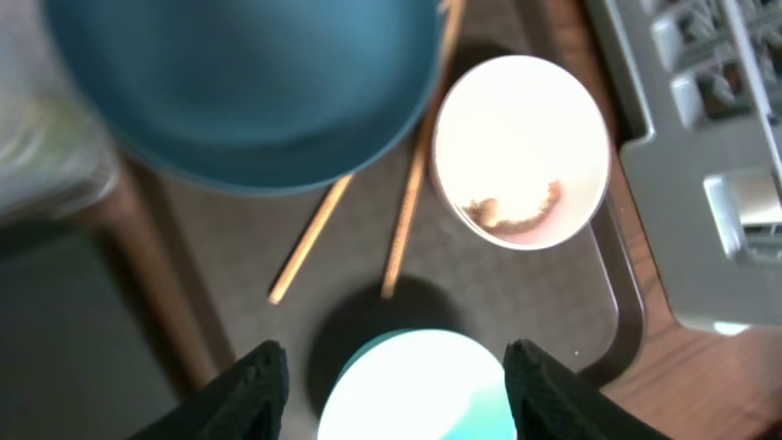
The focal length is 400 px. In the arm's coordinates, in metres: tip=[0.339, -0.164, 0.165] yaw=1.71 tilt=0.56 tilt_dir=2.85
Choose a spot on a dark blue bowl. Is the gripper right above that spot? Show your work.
Dark blue bowl: pixel (257, 93)
Where the gripper would land: (325, 284)
Error right in the picture ≈ -0.045 m
Error up in the picture ≈ 0.119 m
Picture right, in the arm's axes = (cos(yaw), sin(yaw)) = (cos(1.71), sin(1.71)) = (-0.139, 0.990)
Picture up, in the arm's axes = (-sin(yaw), cos(yaw)) = (-0.990, -0.139)
Move = error right * picture right + error up * picture up = -0.045 * (-0.139, 0.990) + 0.119 * (-0.990, -0.139) = (-0.112, -0.061) m
Goal = tip + move = (0.339, -0.164) + (-0.112, -0.061) = (0.227, -0.225) m
Distance to move = sqrt((-0.112)^2 + (-0.061)^2) = 0.128 m
Lined up (within 0.02 m)? 0.128 >= 0.02, so no
